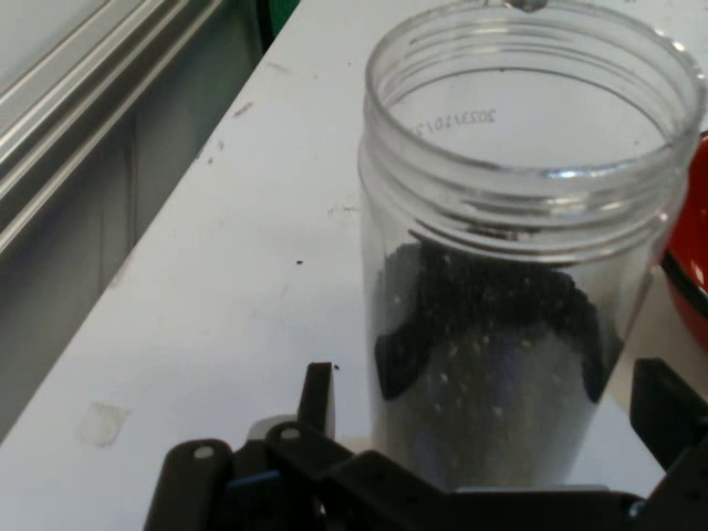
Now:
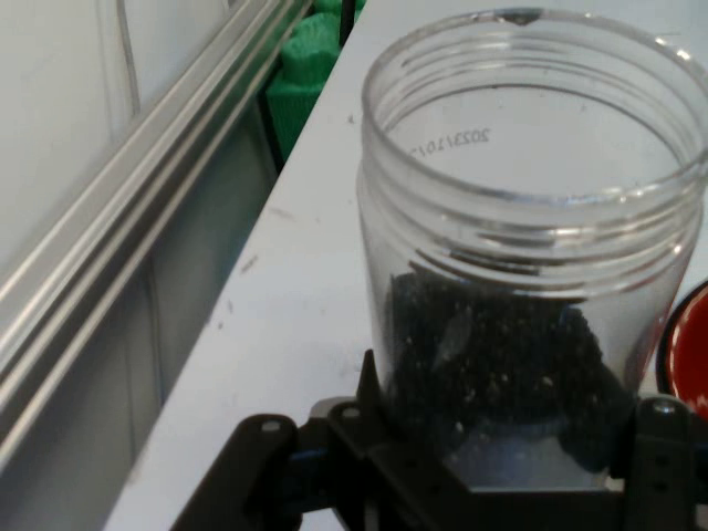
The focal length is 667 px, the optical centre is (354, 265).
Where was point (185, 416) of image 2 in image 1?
[170, 237]
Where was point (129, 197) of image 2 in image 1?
[119, 38]
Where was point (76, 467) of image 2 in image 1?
[42, 313]
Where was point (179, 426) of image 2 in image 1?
[164, 245]
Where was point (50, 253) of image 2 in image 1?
[34, 82]
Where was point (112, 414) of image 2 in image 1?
[80, 269]
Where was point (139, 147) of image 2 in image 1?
out of view
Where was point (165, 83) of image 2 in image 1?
out of view
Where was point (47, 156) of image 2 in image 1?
out of view
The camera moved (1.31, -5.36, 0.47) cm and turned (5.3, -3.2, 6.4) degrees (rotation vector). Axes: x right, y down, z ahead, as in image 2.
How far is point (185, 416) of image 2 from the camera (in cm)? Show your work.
In image 1: (170, 237)
Lens distortion: small
Without the rotation = (170, 237) rotated by (-5.3, 3.2, -6.4) degrees = (211, 317)
Parallax in y = 317 - 416 = -99 px
Pixels from centre = 317 - 265 = 52 px
Depth = (focal length * move down - pixels from centre * move ahead) / parallax = (667 * (-5.36) - 52 * 0.47) / (-99) = (-3575.12 - 24.44) / (-99) = -3599.56 / (-99) = 36.4 cm
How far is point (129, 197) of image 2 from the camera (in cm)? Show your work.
In image 1: (119, 38)
Lens distortion: small
Without the rotation = (119, 38) rotated by (-5.3, 3.2, -6.4) degrees = (146, 132)
Parallax in y = 132 - 197 = -65 px
Pixels from centre = 132 - 265 = -133 px
Depth = (focal length * move down - pixels from centre * move ahead) / parallax = (667 * (-5.36) - (-133) * 0.47) / (-65) = (-3575.12 - (-62.51)) / (-65) = -3512.61 / (-65) = 54.0 cm
